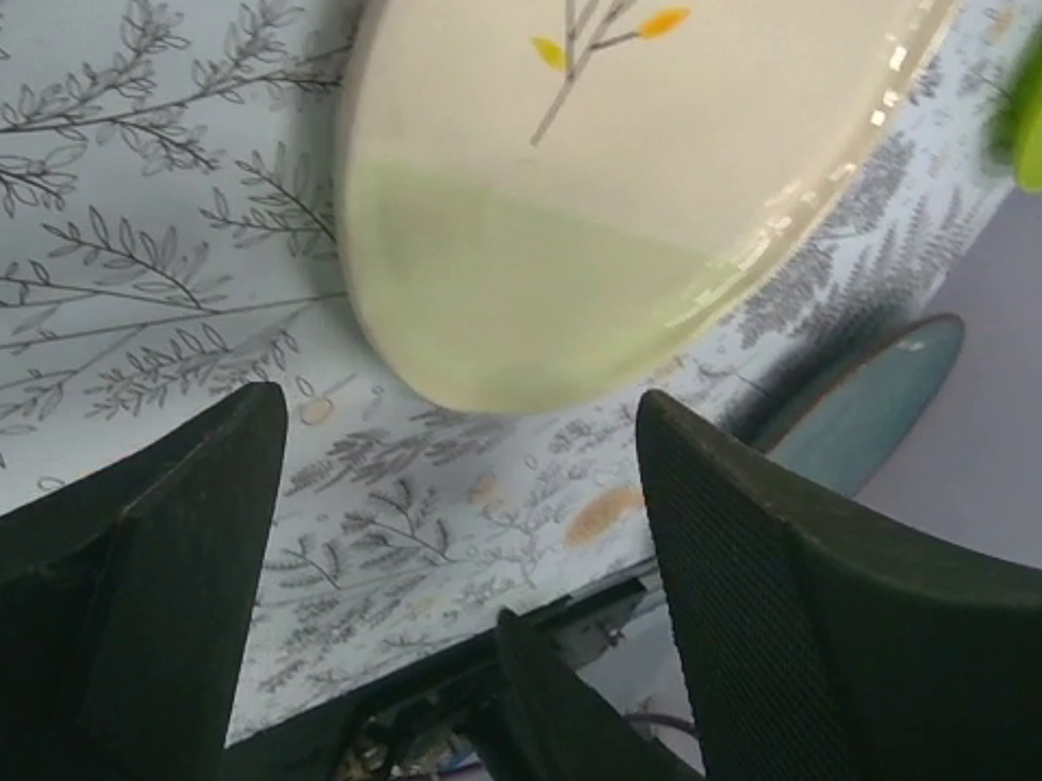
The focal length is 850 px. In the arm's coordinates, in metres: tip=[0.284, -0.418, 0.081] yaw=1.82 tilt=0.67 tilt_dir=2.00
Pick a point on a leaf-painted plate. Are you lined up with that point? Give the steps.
Leaf-painted plate: at (658, 9)
Going straight down, the gripper lands at: (290, 243)
Offset right in the image ≈ 0.091 m
Offset up in the image ≈ 0.032 m
Image right, in the arm's axes = (cos(yaw), sin(yaw)) = (cos(1.82), sin(1.82)) = (-0.247, 0.969)
Image up, in the arm's axes = (-sin(yaw), cos(yaw)) = (-0.969, -0.247)
Move = offset right × image right + offset up × image up = 0.091 × (-0.247, 0.969) + 0.032 × (-0.969, -0.247) = (-0.053, 0.080) m
Goal = tip + move = (0.284, -0.418) + (-0.053, 0.080) = (0.231, -0.338) m
Length of the move = √((-0.053)² + 0.080²) = 0.096 m
Lined up (within 0.02 m)? 0.096 ≥ 0.02, so no
